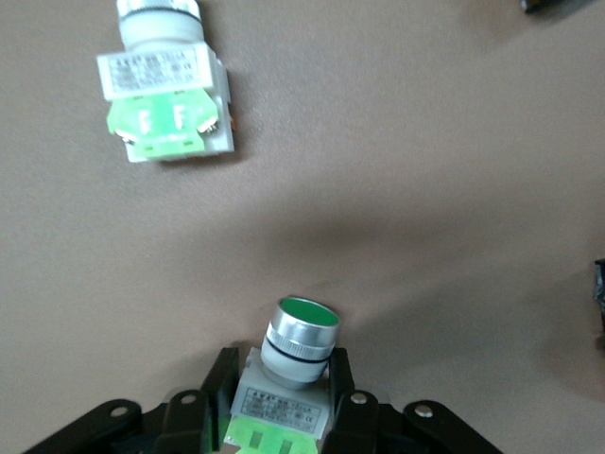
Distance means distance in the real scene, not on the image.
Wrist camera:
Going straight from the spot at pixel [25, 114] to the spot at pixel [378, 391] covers one hundred ninety-two millimetres.
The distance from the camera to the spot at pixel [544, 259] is one hundred fifty-nine millimetres.
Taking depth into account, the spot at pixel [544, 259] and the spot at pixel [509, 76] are seventy-nine millimetres apart.
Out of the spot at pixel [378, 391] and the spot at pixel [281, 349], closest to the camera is the spot at pixel [281, 349].
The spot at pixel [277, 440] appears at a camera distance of one hundred forty millimetres.
